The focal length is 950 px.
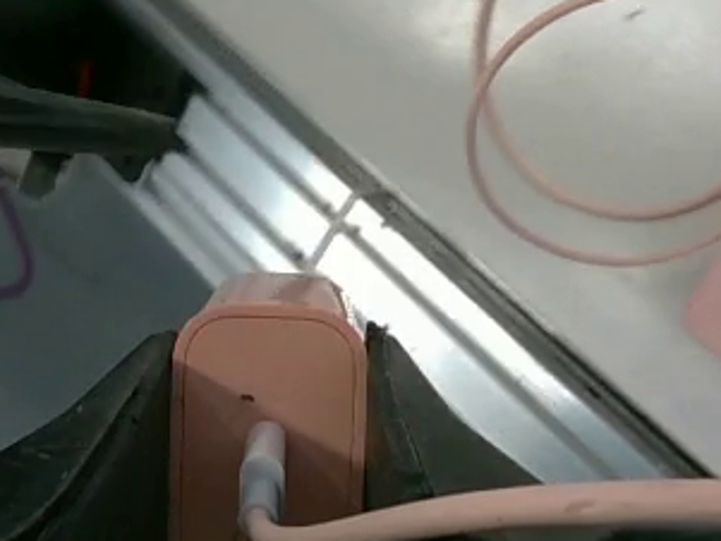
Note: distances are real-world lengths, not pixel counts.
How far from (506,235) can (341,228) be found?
7.9cm

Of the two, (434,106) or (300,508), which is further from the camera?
(434,106)

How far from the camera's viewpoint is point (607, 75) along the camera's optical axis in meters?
0.34

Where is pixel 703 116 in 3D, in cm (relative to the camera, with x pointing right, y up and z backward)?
(11.5, 5.2, -32.2)

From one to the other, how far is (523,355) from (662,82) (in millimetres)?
115

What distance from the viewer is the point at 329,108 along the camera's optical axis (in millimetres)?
412

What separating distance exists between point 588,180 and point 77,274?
303mm

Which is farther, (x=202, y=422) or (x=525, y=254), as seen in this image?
(x=525, y=254)

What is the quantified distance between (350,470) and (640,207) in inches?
10.67

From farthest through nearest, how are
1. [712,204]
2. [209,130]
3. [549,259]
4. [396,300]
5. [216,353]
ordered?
1. [209,130]
2. [396,300]
3. [549,259]
4. [712,204]
5. [216,353]

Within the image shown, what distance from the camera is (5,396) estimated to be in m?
0.58

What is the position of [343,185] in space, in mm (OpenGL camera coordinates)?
(-8, 37, -412)

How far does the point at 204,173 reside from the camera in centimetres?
45.9

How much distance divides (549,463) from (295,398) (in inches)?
10.97

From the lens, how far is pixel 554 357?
0.37 metres

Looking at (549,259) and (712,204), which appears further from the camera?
(549,259)

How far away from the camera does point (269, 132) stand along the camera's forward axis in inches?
17.01

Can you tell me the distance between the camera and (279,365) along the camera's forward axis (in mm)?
128

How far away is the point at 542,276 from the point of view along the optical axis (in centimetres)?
36.4

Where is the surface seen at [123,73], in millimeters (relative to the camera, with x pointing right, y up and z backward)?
(-121, 101, -471)

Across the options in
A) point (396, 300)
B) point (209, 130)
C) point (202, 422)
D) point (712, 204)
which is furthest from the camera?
point (209, 130)

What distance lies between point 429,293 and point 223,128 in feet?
0.44

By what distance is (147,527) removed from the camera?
74 mm
